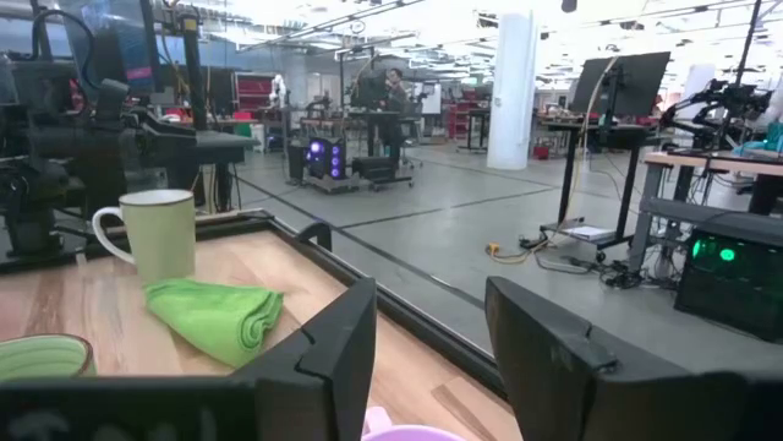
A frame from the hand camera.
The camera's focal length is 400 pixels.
(1) With respect to the TCP, which is closer, the green mug @ (50, 354) or the green cloth @ (222, 316)?
Solution: green mug
